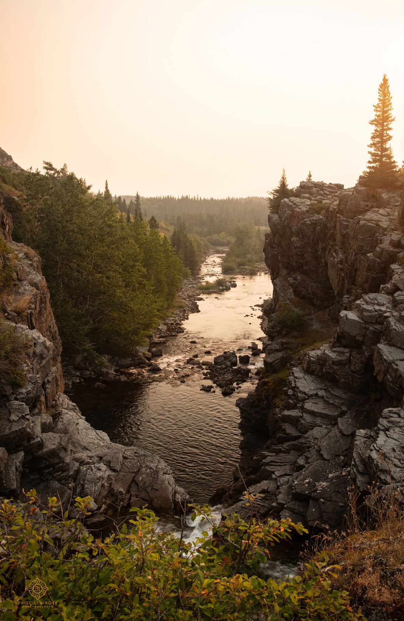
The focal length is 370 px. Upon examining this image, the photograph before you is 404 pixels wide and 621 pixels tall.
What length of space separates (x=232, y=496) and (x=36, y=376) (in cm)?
1368

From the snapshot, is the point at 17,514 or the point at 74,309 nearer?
the point at 17,514

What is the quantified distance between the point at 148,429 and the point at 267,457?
1156 cm

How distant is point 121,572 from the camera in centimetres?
523

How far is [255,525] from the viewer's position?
22.2 ft

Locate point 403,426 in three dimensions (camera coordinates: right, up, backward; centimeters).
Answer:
(923, -532, -1700)

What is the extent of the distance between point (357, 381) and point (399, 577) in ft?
59.2

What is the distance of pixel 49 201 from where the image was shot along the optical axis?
43.3 metres

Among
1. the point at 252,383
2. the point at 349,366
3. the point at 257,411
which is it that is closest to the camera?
the point at 349,366

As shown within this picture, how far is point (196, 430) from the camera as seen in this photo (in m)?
30.6

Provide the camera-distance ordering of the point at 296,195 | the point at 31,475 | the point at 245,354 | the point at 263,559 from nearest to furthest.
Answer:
the point at 263,559 < the point at 31,475 < the point at 245,354 < the point at 296,195

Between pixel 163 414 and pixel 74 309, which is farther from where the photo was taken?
pixel 74 309

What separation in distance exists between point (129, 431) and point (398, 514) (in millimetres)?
22801

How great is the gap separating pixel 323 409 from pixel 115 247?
3500 cm

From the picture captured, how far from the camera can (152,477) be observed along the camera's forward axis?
2255 cm

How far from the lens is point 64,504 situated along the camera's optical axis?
20297 mm

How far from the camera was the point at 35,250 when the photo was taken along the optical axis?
39000 millimetres

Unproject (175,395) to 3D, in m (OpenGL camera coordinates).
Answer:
(-2.67, -8.46, -37.19)

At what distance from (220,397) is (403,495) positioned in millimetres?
24838

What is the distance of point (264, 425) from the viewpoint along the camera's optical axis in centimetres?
2956

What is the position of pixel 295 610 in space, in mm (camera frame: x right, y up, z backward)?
(1394, -4448, -5516)

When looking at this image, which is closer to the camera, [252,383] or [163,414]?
[163,414]

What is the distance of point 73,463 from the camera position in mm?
22391
